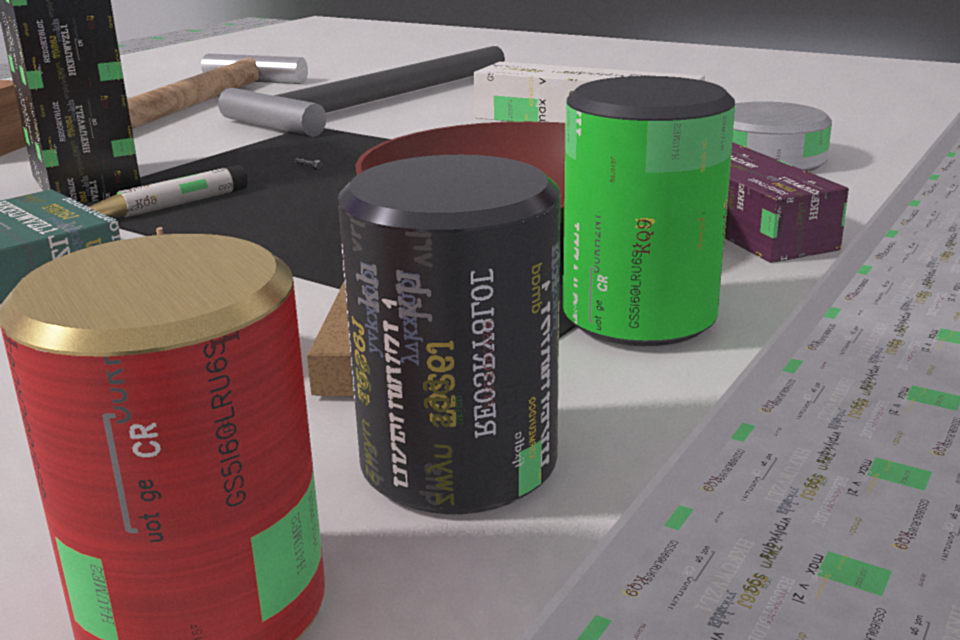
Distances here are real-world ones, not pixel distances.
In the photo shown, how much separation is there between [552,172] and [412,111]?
0.965 ft

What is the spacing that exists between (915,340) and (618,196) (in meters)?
1.81

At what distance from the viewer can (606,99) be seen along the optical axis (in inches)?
17.17

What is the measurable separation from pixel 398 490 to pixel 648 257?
162 millimetres

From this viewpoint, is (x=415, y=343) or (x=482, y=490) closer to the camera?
(x=415, y=343)

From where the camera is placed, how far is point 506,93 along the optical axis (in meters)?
0.87

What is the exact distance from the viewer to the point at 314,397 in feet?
1.42

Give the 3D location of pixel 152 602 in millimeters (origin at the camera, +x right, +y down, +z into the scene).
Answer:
(-85, 73, 264)

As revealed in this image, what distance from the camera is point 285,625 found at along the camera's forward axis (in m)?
0.29

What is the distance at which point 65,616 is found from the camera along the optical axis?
1.019 ft

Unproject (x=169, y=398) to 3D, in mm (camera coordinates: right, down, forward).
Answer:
(-74, 19, 242)

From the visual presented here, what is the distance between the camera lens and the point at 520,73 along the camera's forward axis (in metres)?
0.86

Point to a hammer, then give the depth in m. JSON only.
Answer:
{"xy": [215, 83], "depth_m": 0.974}

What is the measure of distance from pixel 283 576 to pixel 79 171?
478 mm

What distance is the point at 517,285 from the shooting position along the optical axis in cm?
32.2

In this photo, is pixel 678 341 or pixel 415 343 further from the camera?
pixel 678 341

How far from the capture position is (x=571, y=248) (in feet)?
1.54

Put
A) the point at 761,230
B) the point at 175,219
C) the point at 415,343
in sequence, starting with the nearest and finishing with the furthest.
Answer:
the point at 415,343 < the point at 761,230 < the point at 175,219
